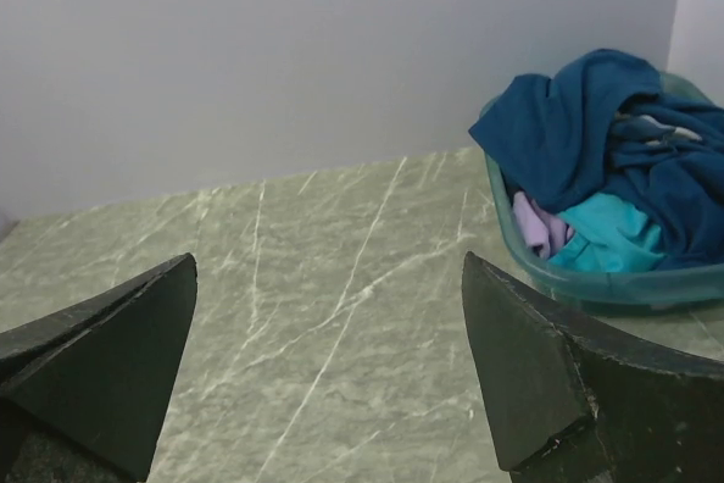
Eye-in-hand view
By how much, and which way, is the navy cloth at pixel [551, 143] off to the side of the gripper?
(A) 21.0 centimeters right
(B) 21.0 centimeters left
A

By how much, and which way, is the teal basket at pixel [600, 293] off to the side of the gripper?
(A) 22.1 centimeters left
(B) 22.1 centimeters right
B

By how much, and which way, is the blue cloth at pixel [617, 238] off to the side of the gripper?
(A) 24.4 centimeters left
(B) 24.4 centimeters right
B

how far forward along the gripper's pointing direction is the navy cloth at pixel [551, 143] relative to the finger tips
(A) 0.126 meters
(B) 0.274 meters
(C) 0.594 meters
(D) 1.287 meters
B

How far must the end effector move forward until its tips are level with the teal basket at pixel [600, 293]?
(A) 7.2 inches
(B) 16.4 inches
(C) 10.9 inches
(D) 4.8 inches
D

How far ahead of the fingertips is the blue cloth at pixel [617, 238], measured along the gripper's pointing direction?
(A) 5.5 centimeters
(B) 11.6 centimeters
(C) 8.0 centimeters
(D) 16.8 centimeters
D

